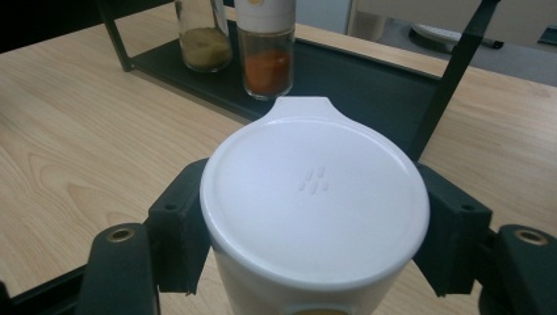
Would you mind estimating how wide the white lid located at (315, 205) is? 5.6 centimetres.
